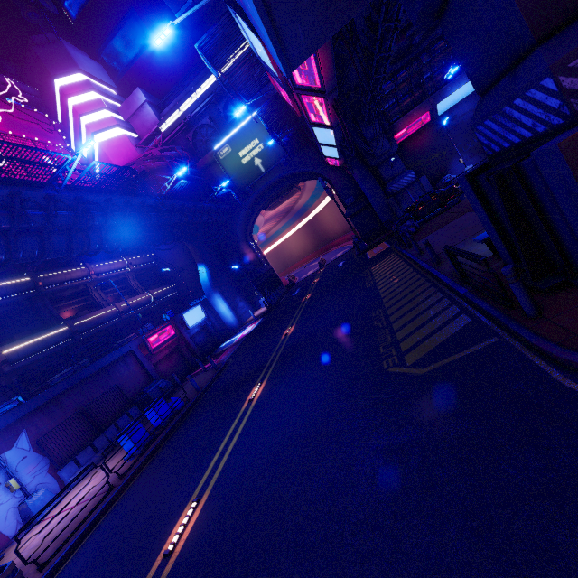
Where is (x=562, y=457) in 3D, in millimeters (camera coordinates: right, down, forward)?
(3135, 1933, 3316)

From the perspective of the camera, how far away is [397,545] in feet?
11.5

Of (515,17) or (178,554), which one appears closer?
(515,17)

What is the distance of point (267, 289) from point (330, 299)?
15.7m

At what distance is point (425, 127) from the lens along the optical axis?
2994 cm

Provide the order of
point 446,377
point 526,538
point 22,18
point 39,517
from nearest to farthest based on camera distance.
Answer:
point 526,538 → point 446,377 → point 39,517 → point 22,18

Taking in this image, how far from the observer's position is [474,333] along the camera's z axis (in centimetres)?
633

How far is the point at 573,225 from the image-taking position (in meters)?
4.60

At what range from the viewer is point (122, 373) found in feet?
64.1

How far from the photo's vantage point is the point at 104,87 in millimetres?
38938

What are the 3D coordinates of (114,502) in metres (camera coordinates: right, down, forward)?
(-5.89, 7.19, 9.73)

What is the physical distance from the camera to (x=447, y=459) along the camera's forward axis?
4117 mm

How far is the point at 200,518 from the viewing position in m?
6.24

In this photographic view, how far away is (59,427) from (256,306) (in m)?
23.9

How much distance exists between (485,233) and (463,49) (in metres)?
4.88

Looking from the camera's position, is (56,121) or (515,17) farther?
(56,121)

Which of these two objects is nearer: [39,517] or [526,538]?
[526,538]

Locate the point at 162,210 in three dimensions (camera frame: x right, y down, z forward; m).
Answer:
(-9.62, -5.92, 21.91)

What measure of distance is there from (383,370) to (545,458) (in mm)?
3829

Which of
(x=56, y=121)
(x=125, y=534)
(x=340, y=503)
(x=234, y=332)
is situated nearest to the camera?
(x=340, y=503)

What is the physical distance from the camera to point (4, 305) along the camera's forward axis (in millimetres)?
21266

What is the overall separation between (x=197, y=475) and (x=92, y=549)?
11.0 ft

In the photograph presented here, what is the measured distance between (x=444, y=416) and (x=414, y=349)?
2550 millimetres
